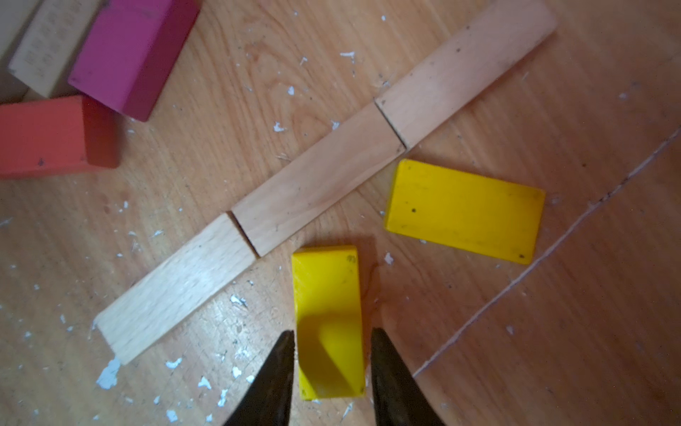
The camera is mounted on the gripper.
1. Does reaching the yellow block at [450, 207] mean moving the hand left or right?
Right, that's it.
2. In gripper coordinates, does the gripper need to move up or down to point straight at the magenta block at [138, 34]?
You'd move up.
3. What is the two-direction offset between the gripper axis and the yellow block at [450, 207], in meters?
The gripper should go 0.048 m right and 0.044 m up.
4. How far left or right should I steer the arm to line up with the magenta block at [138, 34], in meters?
0.091 m left, more or less.
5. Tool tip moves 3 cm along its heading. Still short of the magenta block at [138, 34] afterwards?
Yes
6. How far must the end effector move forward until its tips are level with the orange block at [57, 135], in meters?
Something like 0.047 m.
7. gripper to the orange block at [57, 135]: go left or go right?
I'd say left.
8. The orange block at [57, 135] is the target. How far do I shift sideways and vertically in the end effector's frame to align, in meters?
The sideways and vertical offset from the gripper's axis to the orange block at [57, 135] is 0.127 m left and 0.067 m up.
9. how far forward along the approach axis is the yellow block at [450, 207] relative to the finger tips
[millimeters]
Looks like 26 mm.
